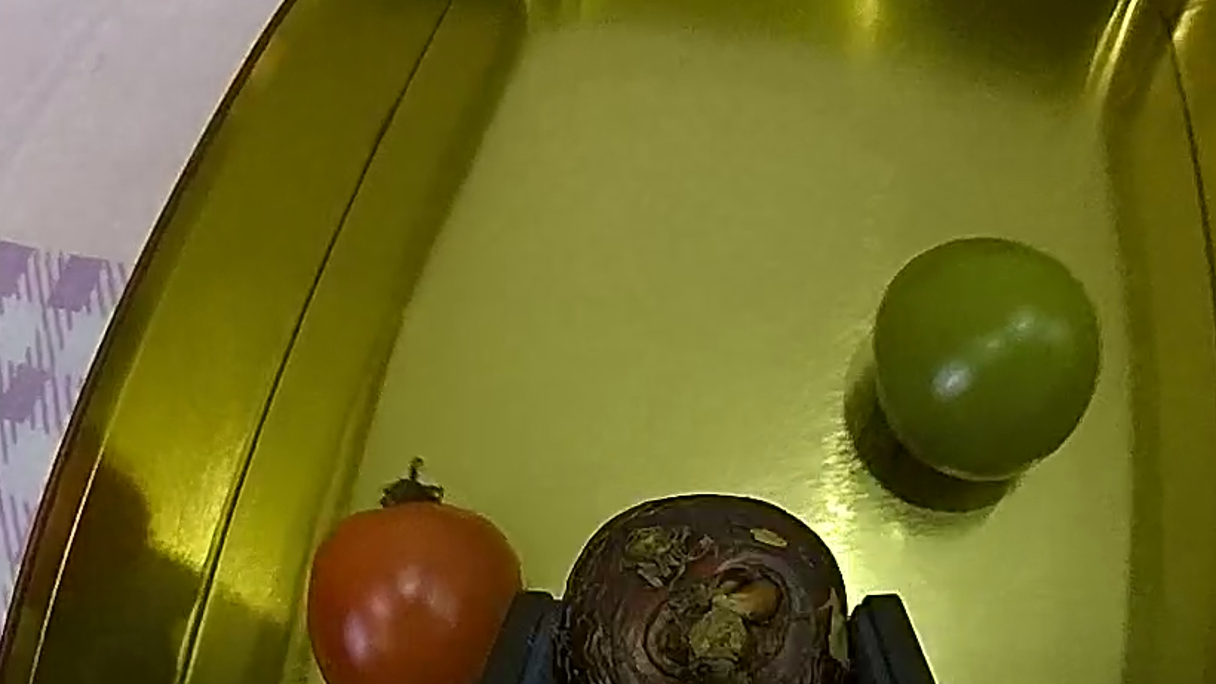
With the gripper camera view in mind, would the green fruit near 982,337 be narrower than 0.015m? No
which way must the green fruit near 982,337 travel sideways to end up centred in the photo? left
